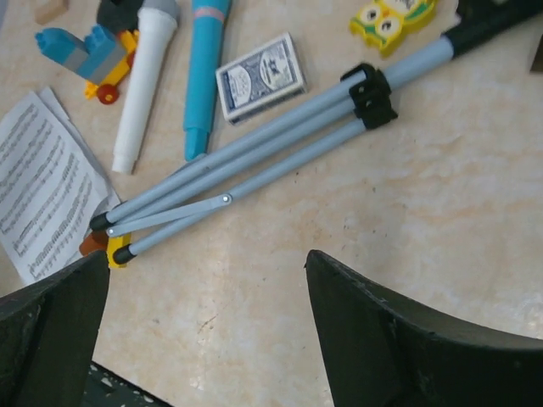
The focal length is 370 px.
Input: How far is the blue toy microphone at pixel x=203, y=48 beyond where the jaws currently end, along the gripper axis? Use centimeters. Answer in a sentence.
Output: Depth-wise, along the approach, the blue toy microphone at pixel x=203, y=48 lies in front of the fingers by 32.3 cm.
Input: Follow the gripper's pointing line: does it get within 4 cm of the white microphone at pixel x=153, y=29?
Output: no
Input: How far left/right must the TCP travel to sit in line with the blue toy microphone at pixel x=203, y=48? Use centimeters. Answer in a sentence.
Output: Relative to the jaws, the side-to-side position of the blue toy microphone at pixel x=203, y=48 is 1.1 cm to the left.
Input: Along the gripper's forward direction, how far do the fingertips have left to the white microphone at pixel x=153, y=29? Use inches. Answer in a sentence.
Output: The axial distance from the jaws to the white microphone at pixel x=153, y=29 is 15.0 in.
